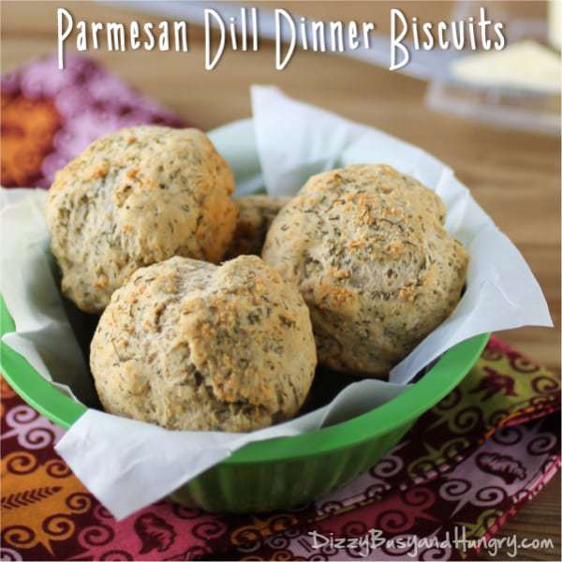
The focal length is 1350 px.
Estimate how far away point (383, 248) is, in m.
0.476
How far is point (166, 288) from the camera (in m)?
0.453
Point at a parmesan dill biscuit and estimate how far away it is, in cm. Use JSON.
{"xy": [204, 346], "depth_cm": 43.7}
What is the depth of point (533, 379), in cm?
55.9
